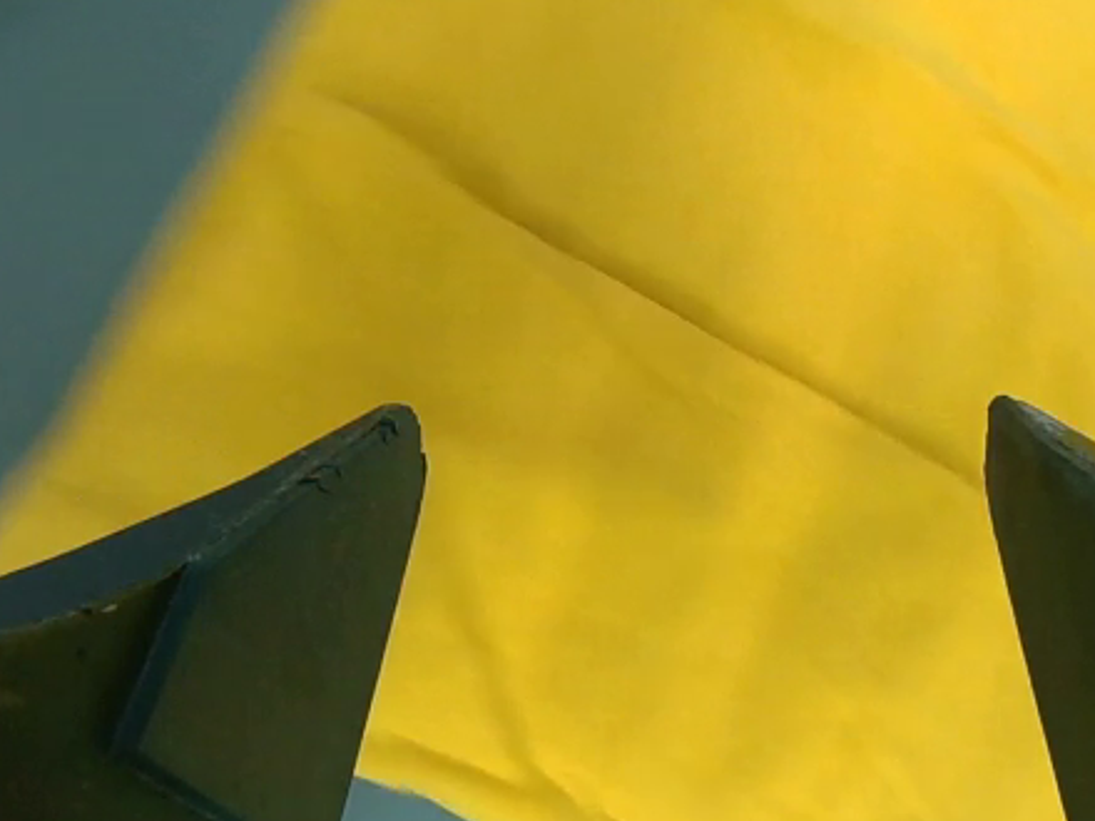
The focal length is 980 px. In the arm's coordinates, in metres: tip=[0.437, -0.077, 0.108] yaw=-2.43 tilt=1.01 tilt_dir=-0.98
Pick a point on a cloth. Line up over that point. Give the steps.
Cloth: pixel (765, 88)
Where the gripper would land: (632, 428)
Gap right in the image ≈ 0.032 m
Gap up in the image ≈ 0.085 m
Image right, in the arm's axes = (cos(yaw), sin(yaw)) = (cos(-2.43), sin(-2.43)) = (-0.757, -0.653)
Image up, in the arm's axes = (-sin(yaw), cos(yaw)) = (0.653, -0.757)
Move = gap right × image right + gap up × image up = 0.032 × (-0.757, -0.653) + 0.085 × (0.653, -0.757) = (0.031, -0.085) m
New position = tip + move = (0.437, -0.077) + (0.031, -0.085) = (0.468, -0.162) m
Length of the move = √(0.031² + (-0.085)²) = 0.090 m
Lined up before moving (within 0.02 m)? 0.090 ≥ 0.02, so no
